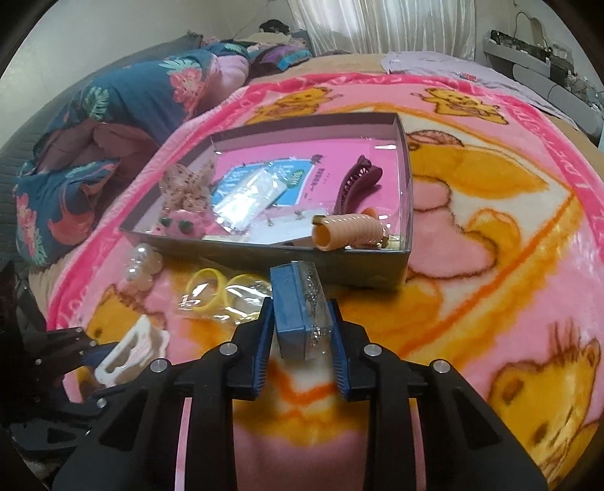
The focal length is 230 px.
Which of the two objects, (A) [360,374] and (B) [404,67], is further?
(B) [404,67]

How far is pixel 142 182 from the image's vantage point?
15.79 inches

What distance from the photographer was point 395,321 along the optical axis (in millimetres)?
127

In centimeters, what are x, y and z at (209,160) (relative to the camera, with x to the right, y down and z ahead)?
(-11.2, -11.0, 26.0)

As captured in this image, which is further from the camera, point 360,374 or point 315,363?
point 315,363

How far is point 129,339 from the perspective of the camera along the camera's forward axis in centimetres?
12.4

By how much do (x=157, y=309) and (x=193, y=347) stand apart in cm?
6.2

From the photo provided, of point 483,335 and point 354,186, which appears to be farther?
point 354,186

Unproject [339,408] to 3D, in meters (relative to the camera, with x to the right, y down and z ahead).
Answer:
(0.021, 0.086, 0.101)

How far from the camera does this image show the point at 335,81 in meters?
0.500

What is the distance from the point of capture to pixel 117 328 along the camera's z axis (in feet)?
0.539

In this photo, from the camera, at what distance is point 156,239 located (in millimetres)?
183

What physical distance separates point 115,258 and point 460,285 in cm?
38.5

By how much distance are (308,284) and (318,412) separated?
7.1 centimetres

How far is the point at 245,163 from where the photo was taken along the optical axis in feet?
0.994

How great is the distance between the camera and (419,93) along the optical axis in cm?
37.6

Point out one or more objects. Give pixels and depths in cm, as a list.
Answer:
- shallow grey cardboard tray (378, 270): 12.7 cm
- small blue jewelry box (300, 310): 10.0 cm

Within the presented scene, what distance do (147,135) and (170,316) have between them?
510mm
